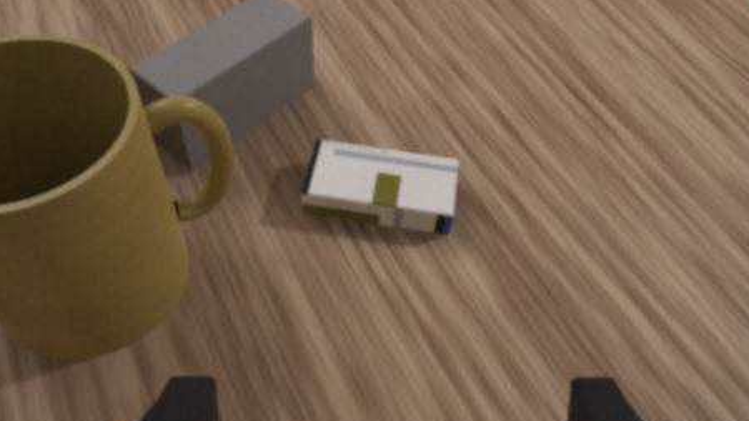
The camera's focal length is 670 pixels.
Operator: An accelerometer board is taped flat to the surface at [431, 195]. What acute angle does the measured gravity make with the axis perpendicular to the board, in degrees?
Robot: 0 deg.
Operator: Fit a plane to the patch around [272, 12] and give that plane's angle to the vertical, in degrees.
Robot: 90 deg.
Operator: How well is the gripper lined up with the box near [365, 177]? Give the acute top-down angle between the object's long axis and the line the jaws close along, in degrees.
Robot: 7 deg.
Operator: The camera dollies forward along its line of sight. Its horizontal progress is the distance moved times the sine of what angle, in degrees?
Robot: 36 deg.
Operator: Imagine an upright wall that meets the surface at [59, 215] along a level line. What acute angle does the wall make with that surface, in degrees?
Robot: 0 deg.
